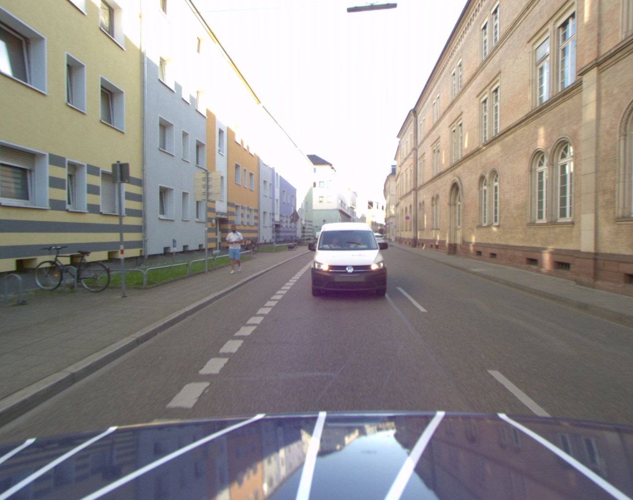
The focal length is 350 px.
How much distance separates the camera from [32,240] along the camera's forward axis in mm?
8219

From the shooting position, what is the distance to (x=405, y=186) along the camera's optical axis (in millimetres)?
41658

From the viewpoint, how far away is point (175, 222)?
15.3 m

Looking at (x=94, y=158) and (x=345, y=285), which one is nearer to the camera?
(x=345, y=285)

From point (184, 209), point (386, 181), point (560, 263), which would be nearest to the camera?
point (560, 263)

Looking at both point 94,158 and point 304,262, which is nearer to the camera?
point 94,158

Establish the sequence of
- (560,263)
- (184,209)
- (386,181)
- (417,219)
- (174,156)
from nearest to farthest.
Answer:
1. (560,263)
2. (174,156)
3. (184,209)
4. (417,219)
5. (386,181)

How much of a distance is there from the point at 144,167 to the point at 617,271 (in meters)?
14.6

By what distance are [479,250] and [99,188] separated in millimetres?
16911

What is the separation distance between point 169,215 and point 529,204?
14.6 m

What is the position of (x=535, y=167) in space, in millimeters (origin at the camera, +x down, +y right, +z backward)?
(-3110, 8215, -12810)

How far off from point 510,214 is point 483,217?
361 cm

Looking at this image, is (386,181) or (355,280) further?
(386,181)

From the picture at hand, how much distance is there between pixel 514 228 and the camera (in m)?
14.3

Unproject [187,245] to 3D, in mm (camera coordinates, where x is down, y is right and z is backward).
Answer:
(-226, -5993, -16412)

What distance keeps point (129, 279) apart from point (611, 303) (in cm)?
1225

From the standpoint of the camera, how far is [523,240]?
1359 centimetres

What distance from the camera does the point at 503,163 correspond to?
1526 cm

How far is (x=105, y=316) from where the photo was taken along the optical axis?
259 inches

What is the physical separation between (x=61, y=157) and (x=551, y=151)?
1476 centimetres

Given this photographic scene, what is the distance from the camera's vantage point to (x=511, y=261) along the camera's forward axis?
567 inches

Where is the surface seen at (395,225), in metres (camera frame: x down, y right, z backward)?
(-4.11, 13.10, -56.67)

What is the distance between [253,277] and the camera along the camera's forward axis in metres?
12.4
